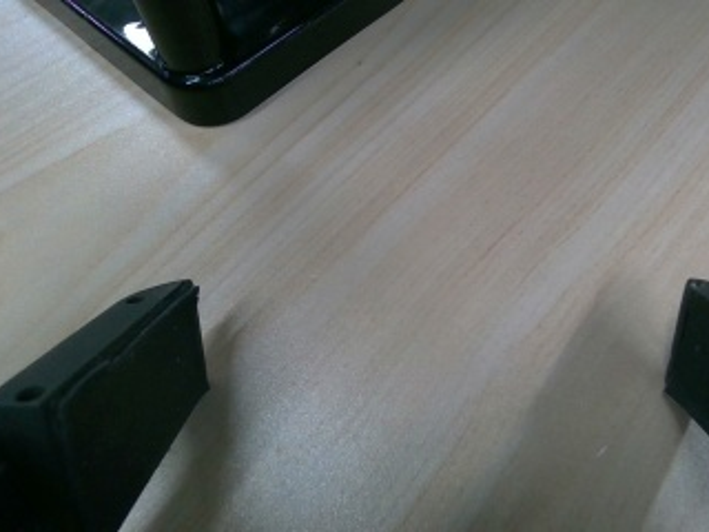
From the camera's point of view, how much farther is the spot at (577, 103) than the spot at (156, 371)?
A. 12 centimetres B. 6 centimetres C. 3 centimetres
B
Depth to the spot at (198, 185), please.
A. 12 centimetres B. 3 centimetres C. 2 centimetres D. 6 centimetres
A
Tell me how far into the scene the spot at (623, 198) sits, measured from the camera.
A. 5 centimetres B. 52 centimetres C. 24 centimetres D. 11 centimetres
D
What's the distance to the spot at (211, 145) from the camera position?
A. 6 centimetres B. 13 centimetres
B
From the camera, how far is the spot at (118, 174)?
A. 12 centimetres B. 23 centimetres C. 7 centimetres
A
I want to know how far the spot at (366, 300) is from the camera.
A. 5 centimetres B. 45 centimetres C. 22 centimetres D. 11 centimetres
D
